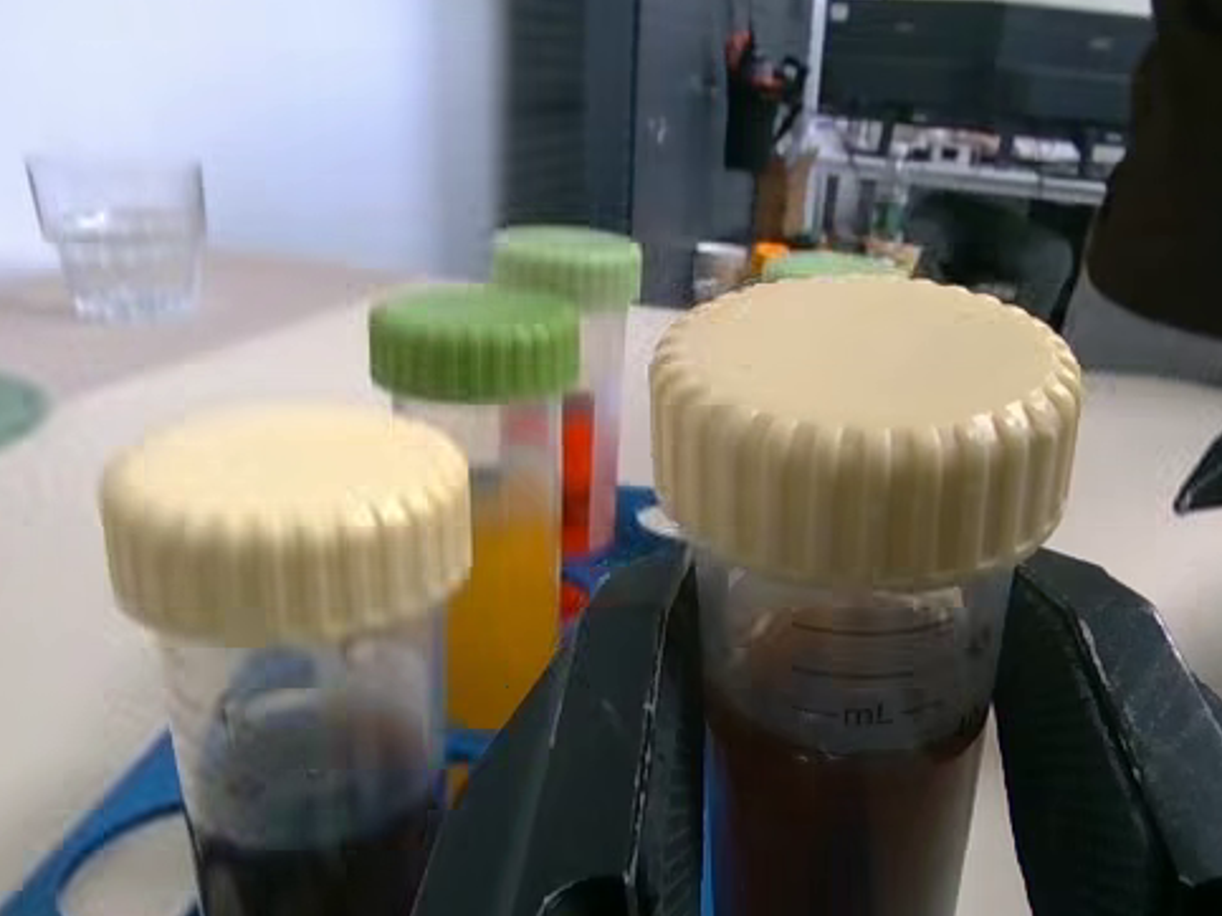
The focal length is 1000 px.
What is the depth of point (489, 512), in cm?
17.3
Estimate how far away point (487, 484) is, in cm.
17.1
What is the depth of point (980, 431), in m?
0.066
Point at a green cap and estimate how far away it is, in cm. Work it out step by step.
Position in the image: (461, 340)
Opposite edges: (370, 342), (578, 342)
Size in the image = 578 - 370 = 208 px
Physical size: about 3.4 cm
Distance from the camera = focal length * physical size / size in the image = 1000 * 3.4 / 208 = 16.3 cm
